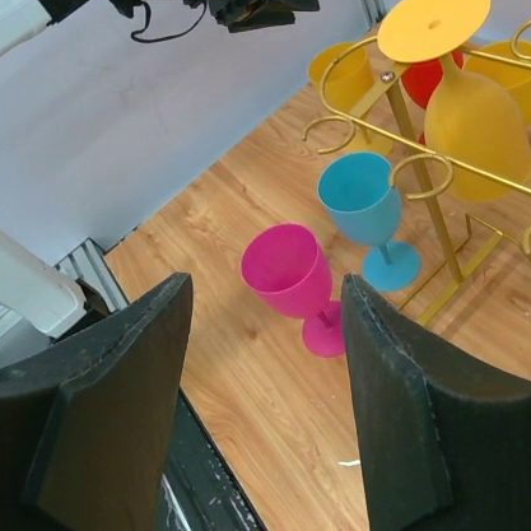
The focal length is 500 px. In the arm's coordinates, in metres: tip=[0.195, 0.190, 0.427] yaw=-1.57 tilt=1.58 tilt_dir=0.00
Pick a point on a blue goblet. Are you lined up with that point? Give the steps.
Blue goblet: at (368, 226)
Where the gripper would land if lowered vertically: (446, 524)
Gap right in the picture: about -0.011 m
Gap up in the picture: about 0.248 m
Picture right, in the arm's axes = (cos(yaw), sin(yaw)) = (cos(-1.57), sin(-1.57)) = (0.001, -1.000)
Picture up, in the arm's axes = (-sin(yaw), cos(yaw)) = (1.000, 0.001)
Move = gap right * picture right + gap up * picture up = -0.011 * (0.001, -1.000) + 0.248 * (1.000, 0.001) = (0.248, 0.011) m
New position = tip + move = (0.195, 0.190) + (0.248, 0.011) = (0.443, 0.201) m
Length of the move = sqrt(0.248^2 + 0.011^2) = 0.248 m
Lined up (within 0.02 m)? 0.248 >= 0.02, so no
